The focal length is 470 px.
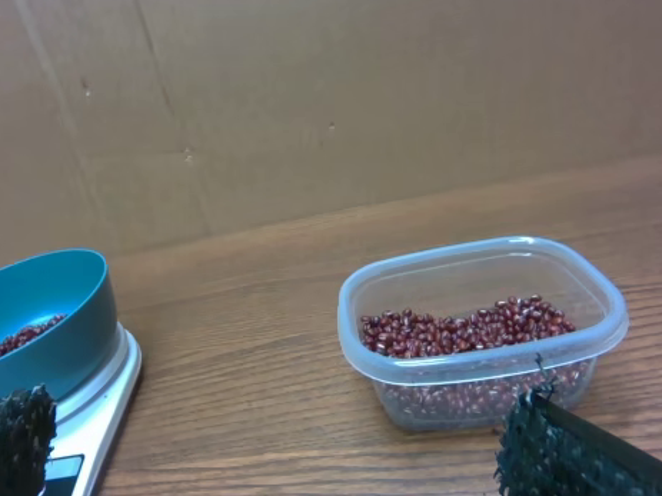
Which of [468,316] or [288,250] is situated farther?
[288,250]

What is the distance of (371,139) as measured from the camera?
590 millimetres

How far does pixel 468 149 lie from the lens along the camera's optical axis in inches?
23.67

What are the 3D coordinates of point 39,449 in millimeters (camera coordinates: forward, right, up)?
(84, -56, -39)

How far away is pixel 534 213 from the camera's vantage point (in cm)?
52.4

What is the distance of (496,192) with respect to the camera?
589mm

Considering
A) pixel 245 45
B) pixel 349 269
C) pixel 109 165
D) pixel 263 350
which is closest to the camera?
pixel 263 350

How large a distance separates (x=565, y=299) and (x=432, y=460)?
0.449ft

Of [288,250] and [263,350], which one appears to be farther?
[288,250]

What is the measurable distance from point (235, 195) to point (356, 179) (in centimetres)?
16.3

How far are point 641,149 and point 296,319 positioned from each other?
48.9 cm

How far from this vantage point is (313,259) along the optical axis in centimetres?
52.3

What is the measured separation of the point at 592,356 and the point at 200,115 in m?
0.49

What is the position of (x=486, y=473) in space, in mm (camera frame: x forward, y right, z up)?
(270, 87, -127)

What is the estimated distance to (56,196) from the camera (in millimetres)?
604

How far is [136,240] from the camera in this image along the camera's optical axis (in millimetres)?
639

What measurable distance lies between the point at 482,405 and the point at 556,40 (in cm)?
45.7

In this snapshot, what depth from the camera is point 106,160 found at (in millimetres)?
586

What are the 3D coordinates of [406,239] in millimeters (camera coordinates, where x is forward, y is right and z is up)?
(524, 82, 10)

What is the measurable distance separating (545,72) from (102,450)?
59.2 cm

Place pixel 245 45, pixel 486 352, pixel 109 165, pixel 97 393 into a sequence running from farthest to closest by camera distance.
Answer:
pixel 109 165, pixel 245 45, pixel 97 393, pixel 486 352

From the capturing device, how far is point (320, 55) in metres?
0.54

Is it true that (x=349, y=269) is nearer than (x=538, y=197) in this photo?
Yes
